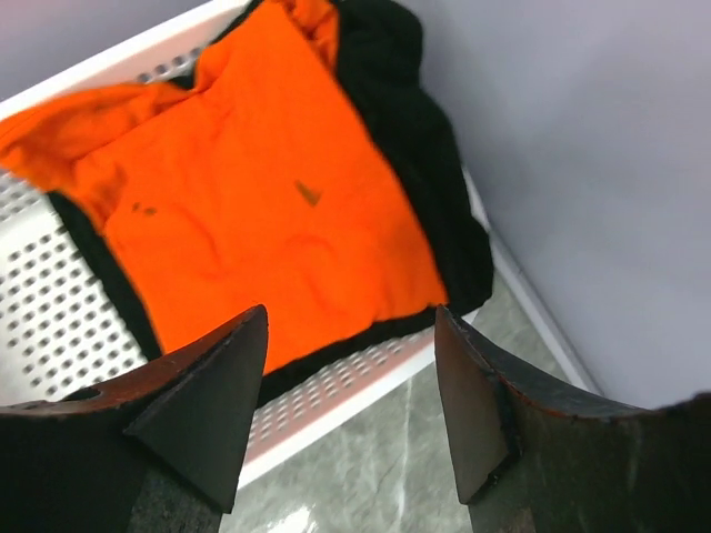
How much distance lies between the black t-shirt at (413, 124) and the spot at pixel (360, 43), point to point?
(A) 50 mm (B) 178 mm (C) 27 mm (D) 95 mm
A
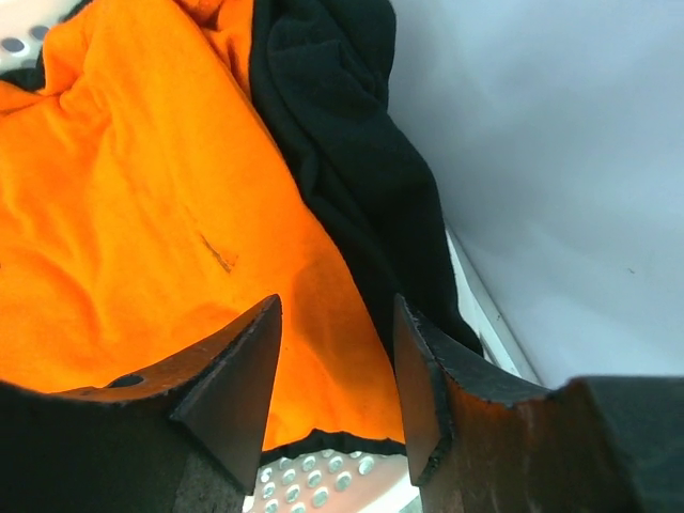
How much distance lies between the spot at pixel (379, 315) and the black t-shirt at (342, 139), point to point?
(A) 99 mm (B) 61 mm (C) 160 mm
B
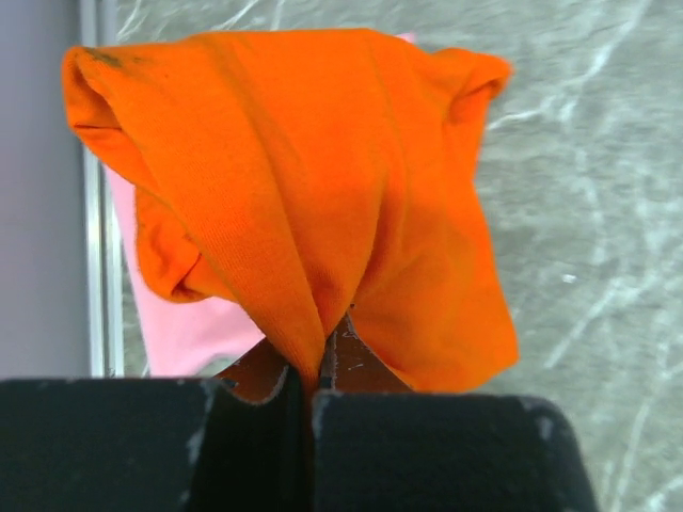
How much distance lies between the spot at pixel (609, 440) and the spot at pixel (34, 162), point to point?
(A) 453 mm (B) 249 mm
A
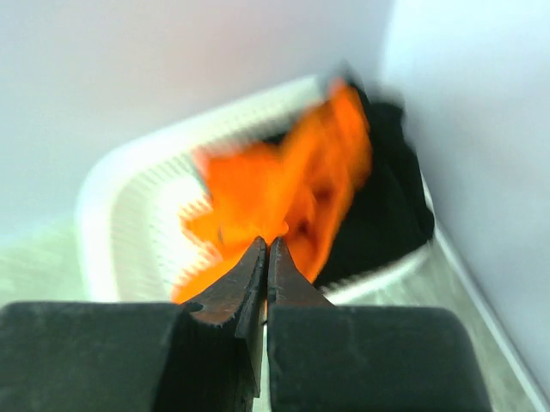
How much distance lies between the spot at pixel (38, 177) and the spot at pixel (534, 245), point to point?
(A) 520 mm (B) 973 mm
A
